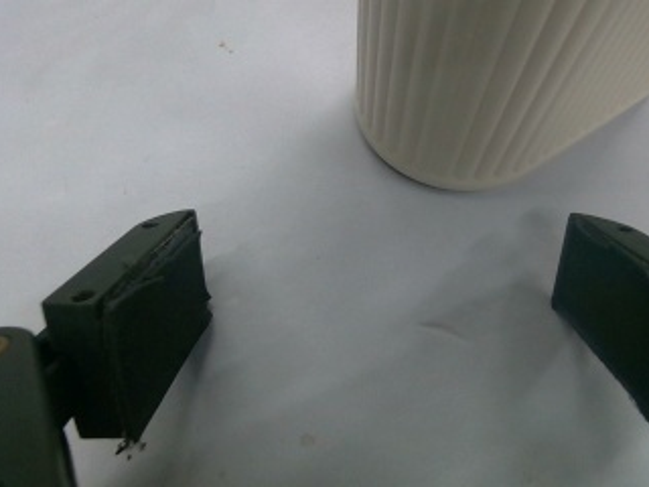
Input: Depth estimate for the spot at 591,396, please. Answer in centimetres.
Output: 9.2 cm
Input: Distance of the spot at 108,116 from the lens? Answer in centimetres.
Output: 12.8 cm
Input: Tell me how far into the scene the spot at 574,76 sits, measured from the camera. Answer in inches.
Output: 3.2 in
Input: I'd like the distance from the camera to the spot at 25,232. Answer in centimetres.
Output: 11.4 cm
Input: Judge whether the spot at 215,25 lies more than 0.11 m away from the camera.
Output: yes
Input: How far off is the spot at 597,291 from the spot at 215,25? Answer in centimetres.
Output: 13.1 cm
